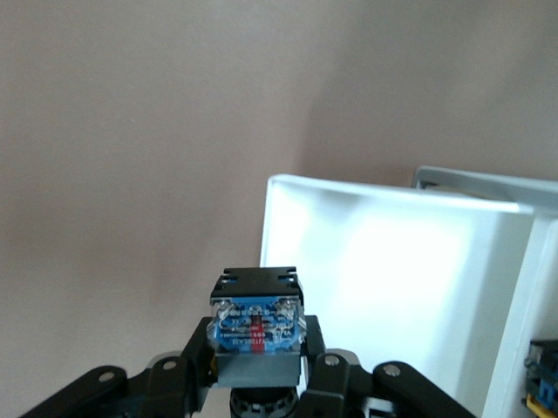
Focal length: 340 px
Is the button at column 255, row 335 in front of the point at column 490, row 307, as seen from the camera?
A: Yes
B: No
A
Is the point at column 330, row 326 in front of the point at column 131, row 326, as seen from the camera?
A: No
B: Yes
B
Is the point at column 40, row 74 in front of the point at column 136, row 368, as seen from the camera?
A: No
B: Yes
B
